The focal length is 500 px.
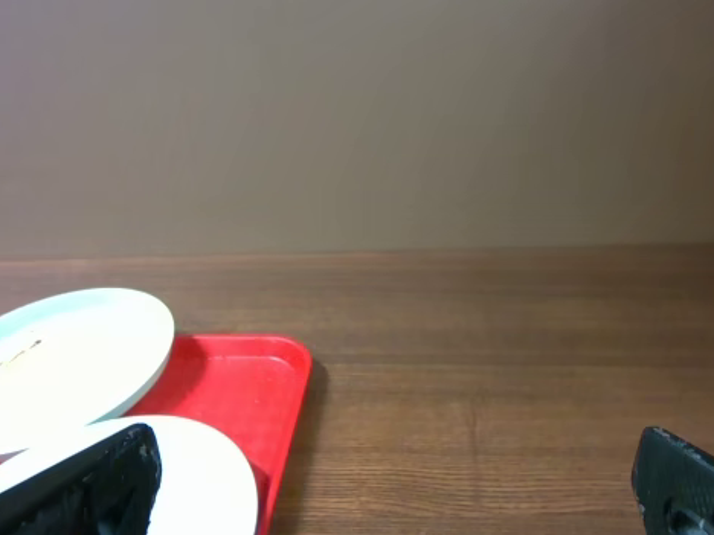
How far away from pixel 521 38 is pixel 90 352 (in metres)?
0.513

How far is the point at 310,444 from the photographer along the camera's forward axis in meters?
0.346

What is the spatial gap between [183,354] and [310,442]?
162mm

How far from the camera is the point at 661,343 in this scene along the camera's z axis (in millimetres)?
413

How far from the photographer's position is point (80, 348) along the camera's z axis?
450mm

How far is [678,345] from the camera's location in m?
0.409

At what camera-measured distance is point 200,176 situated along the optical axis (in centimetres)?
60.1

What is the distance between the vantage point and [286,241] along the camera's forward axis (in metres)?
0.634

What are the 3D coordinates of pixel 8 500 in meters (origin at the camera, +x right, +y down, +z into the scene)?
(-0.045, 0.030, 0.067)

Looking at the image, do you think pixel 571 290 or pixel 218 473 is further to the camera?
pixel 571 290

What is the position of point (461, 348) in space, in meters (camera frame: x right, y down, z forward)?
(0.093, 0.071, 0.431)

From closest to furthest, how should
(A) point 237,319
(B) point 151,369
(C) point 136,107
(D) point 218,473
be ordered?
(D) point 218,473, (B) point 151,369, (A) point 237,319, (C) point 136,107

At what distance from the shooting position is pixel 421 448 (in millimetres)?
333

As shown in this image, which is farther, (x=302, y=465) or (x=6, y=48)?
(x=6, y=48)

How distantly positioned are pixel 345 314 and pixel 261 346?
95mm

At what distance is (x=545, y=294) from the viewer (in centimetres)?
50.3

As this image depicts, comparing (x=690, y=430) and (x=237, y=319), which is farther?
(x=237, y=319)

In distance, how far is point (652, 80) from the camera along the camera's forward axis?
1.680 ft

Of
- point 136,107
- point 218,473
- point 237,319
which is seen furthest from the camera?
point 136,107

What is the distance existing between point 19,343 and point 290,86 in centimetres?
35.8

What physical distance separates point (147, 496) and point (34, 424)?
0.351 metres

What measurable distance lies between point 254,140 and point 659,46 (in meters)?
0.454

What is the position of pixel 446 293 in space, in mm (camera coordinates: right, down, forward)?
(95, 27, 520)
